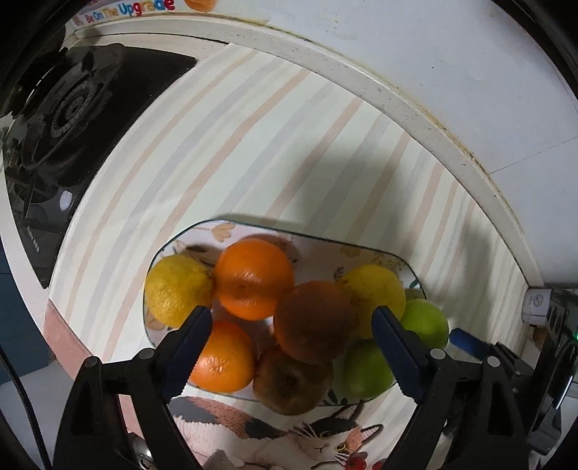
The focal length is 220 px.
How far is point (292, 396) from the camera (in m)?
0.133
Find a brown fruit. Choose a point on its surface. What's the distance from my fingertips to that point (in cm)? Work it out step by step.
Where the fingertips would meet: pixel (290, 303), depth ≈ 13.1 cm
Brown fruit: pixel (314, 320), depth ≈ 12.2 cm
Forward = object depth - fingertip depth = 12.2 - 13.1 = -0.9 cm
Right of the fingertips ≈ 1.4 cm
Down from the fingertips ≈ 0.8 cm
Total distance = sqrt(forward^2 + right^2 + down^2) = sqrt((-0.9)^2 + 1.4^2 + 0.8^2) = 1.8 cm
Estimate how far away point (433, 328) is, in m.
0.150
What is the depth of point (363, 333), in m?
0.157
